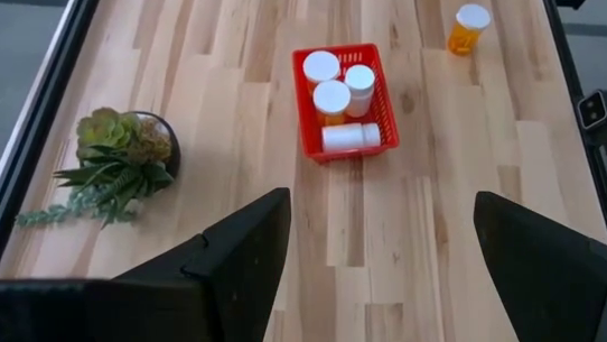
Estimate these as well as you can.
- the red basket @ (358, 54) height off gripper centerline, wrist view (cm): 0.6 up
- fingertips to the small green potted plant @ (127, 144) (cm): 35.8
- the white cap @ (321, 64) lateral offset from jaws (cm): 5.3 to the left
- side offset from the gripper to the red basket @ (358, 54) (cm): 0.7 to the left
- depth of the red basket @ (358, 54) (cm): 48.9
- forward distance from the fingertips along the gripper's axis to the white cap @ (321, 64) (cm): 36.6
